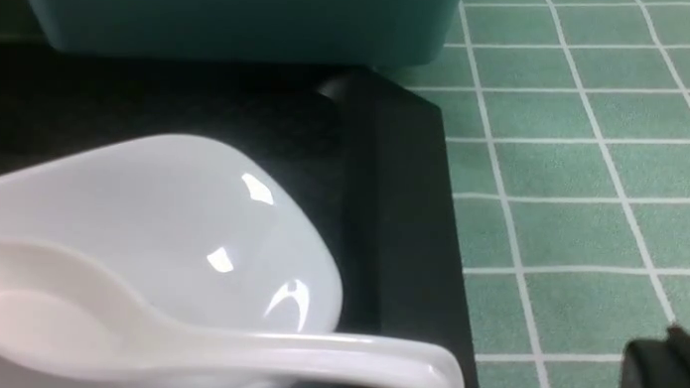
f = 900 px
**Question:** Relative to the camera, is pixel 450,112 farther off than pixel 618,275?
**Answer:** yes

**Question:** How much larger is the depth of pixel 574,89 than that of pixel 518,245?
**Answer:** about 0.082 m

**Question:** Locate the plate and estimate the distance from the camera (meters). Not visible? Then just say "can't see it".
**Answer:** 200,200, 0.299 m

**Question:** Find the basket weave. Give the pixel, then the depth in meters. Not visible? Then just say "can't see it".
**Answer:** can't see it

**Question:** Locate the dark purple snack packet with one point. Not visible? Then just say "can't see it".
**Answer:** can't see it

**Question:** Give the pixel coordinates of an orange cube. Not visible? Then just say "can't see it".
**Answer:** can't see it

